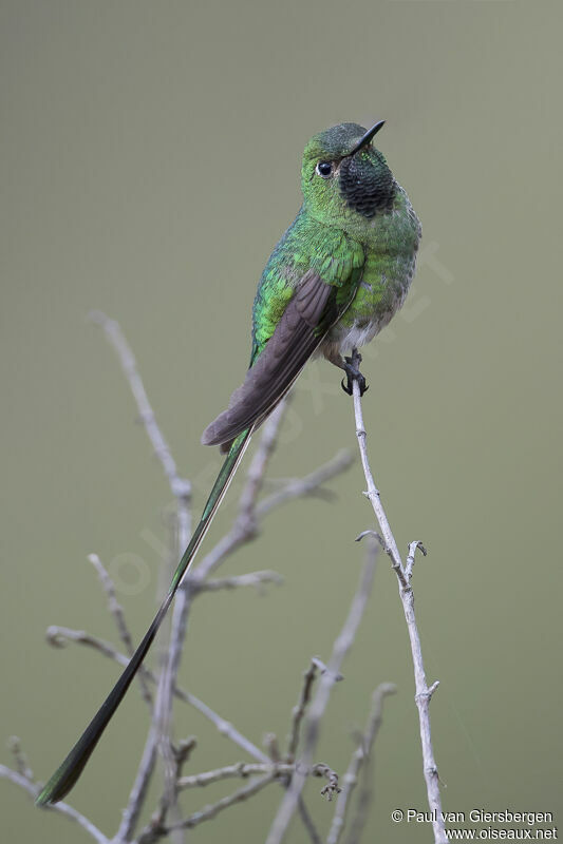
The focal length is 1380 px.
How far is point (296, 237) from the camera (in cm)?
31.7
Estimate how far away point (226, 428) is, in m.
0.284
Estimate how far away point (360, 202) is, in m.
0.314
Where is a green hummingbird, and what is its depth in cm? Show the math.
Position in the image: (300, 326)
Edge pixels: (52, 801), (379, 126)
Span in the image = sqrt((379 - 52)^2 + (801 - 126)^2) = 750 px
Physical span: about 17.0 cm
Depth = focal length * physical span / span in the image = 1380 * 17.0 / 750 = 31.3 cm
